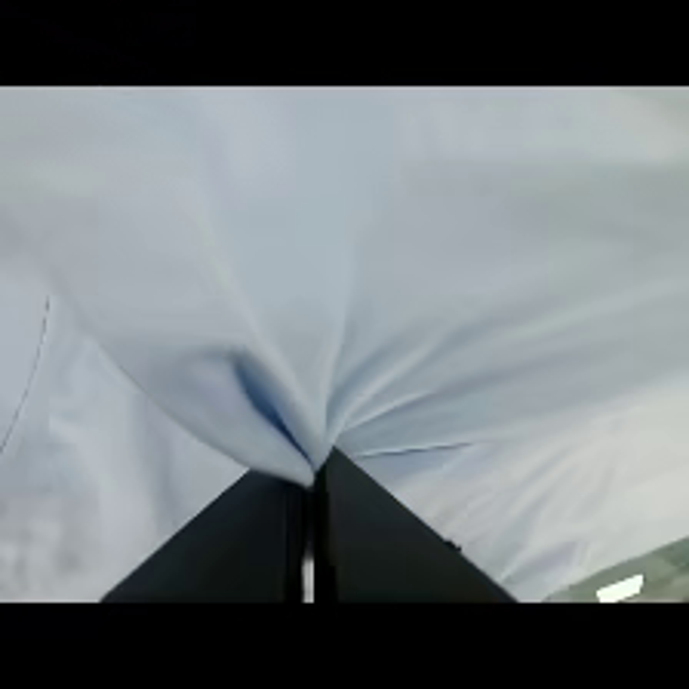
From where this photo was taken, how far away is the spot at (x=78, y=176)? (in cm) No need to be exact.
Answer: 20
